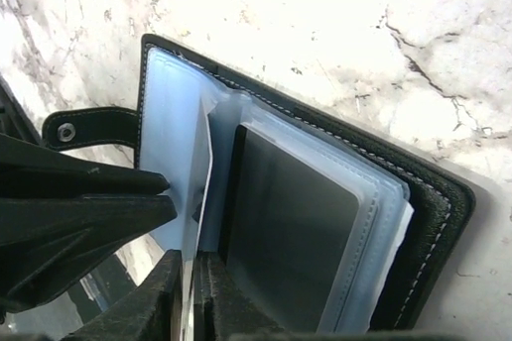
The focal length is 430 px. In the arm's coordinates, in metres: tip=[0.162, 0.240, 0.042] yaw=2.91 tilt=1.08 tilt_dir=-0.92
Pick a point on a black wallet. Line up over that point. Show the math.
Black wallet: at (440, 196)
Spot straight below the gripper: (241, 242)
Gap right in the picture ≈ 0.068 m
Gap up in the picture ≈ 0.033 m
Picture right, in the arm's axes = (cos(yaw), sin(yaw)) = (cos(2.91), sin(2.91)) = (-0.973, 0.230)
Picture up, in the arm's axes = (-sin(yaw), cos(yaw)) = (-0.230, -0.973)
Move = gap right · picture right + gap up · picture up = 0.068 · (-0.973, 0.230) + 0.033 · (-0.230, -0.973) = (-0.074, -0.016) m
Goal = tip + move = (0.162, 0.240) + (-0.074, -0.016) = (0.088, 0.224) m
Distance to move = √((-0.074)² + (-0.016)²) = 0.076 m
Lined up already (within 0.02 m)? 0.076 ≥ 0.02, so no
